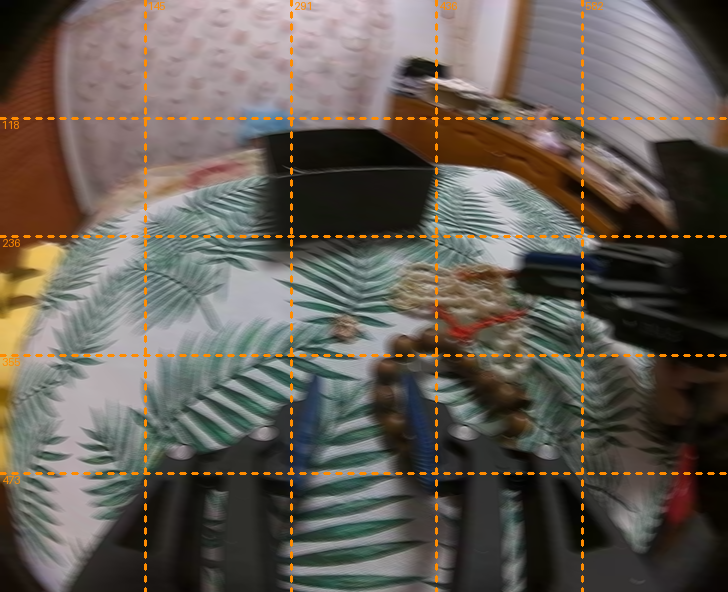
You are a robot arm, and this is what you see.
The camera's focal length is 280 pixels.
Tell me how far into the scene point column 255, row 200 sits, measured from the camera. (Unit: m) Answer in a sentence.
That's 0.243m.

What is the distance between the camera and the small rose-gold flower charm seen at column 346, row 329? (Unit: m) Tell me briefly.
About 0.151m.

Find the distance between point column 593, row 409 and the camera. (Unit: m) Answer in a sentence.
It's 0.131m away.

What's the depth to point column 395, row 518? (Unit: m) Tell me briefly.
0.094m from the camera.

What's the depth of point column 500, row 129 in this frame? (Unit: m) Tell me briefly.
About 1.177m.

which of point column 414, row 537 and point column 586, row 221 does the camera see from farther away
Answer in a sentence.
That would be point column 586, row 221.

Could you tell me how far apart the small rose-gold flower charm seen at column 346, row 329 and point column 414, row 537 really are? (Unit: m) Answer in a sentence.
That's roughly 0.110m.

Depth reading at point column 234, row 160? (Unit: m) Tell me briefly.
Around 1.014m.

